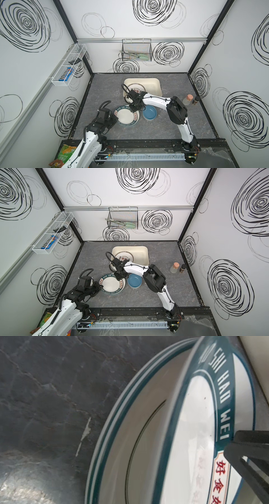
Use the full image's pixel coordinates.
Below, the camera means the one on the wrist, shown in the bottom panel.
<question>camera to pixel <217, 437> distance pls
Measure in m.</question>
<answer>0.207 m from the camera.</answer>
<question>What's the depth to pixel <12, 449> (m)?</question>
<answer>About 0.112 m.</answer>
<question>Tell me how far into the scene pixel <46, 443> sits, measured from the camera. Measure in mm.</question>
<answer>Roughly 122 mm.</answer>
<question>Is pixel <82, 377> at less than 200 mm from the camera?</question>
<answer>yes</answer>
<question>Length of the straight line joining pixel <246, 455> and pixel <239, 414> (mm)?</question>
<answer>About 47 mm, straight-line.</answer>
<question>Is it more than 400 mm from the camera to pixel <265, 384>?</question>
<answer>no</answer>
